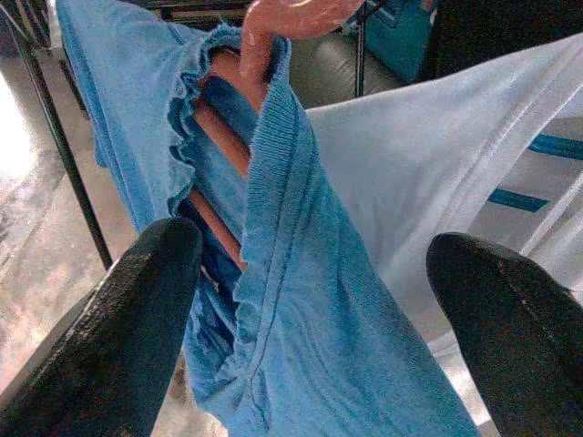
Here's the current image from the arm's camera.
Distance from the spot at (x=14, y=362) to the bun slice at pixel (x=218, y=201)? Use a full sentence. I can't find the bun slice in this picture.
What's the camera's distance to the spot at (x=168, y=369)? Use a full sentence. The range from the camera to the spot at (x=168, y=369) is 7.9 cm.
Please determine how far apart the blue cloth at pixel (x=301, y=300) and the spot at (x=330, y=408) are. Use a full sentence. The real-world distance between the blue cloth at pixel (x=301, y=300) and the spot at (x=330, y=408) is approximately 4.6 cm.
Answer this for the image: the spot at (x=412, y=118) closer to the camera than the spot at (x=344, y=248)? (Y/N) N
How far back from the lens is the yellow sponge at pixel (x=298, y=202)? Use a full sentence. I can't answer that: there isn't a yellow sponge in the photo.
